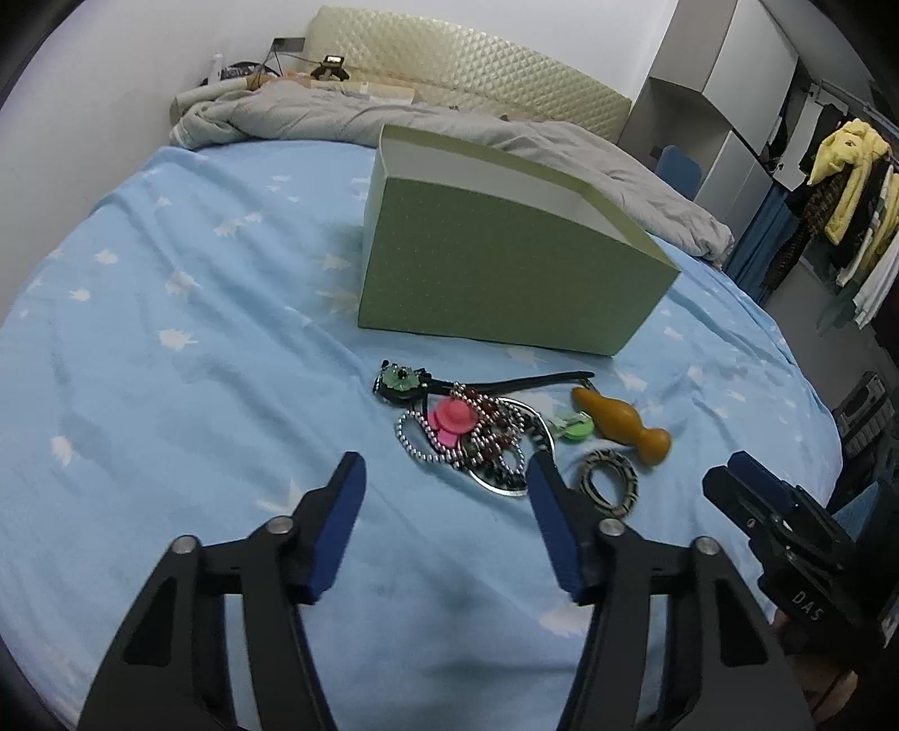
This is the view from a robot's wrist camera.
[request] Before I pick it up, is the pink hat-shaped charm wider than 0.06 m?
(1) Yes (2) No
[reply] 2
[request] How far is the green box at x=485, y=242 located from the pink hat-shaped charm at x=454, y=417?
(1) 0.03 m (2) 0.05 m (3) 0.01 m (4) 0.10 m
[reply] 4
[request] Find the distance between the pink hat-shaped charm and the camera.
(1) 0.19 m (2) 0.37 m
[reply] 1
